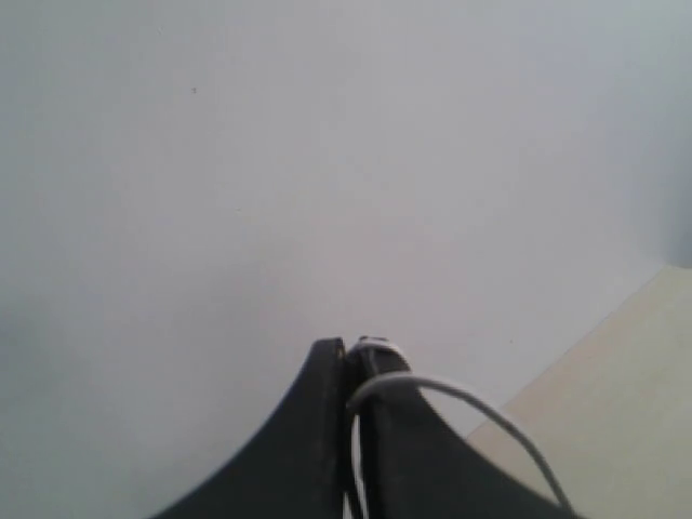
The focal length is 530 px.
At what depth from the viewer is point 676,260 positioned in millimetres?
836

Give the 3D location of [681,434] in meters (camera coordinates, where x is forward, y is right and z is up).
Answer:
(0.607, 0.382, -0.225)

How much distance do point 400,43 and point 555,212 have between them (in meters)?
0.313

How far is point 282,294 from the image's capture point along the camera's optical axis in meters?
0.518

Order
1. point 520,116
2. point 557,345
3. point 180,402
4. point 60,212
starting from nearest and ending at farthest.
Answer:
1. point 60,212
2. point 180,402
3. point 520,116
4. point 557,345

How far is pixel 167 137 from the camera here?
1.430 ft

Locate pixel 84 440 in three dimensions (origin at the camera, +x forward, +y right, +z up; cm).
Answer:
(46.1, -22.2, -17.6)

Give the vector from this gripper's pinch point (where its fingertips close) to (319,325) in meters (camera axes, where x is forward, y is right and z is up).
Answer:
(0.426, -0.027, -0.061)

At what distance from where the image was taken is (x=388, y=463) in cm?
7.1

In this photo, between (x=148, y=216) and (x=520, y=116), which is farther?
(x=520, y=116)

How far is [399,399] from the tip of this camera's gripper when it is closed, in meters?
0.033

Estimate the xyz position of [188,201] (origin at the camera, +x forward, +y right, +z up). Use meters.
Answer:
(0.456, -0.133, 0.029)

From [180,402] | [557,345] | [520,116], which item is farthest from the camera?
[557,345]

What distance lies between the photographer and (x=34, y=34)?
37.9 centimetres

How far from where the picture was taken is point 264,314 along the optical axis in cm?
51.4

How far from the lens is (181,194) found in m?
0.451

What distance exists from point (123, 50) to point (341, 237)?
25.3cm

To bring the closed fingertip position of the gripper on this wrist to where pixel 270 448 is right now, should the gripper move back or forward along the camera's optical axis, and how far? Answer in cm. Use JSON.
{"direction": "back", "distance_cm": 4.5}

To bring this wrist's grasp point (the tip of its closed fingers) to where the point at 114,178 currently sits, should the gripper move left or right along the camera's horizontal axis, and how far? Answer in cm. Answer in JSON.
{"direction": "left", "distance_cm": 18.4}

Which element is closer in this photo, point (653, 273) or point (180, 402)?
point (180, 402)

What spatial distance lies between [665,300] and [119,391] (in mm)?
773

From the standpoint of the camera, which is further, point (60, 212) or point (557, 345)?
point (557, 345)

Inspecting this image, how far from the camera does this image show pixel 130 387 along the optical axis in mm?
469

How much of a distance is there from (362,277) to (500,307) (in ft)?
0.697

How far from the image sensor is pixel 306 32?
0.470 m

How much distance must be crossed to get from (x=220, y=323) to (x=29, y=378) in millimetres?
154

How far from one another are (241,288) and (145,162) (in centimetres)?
14.1
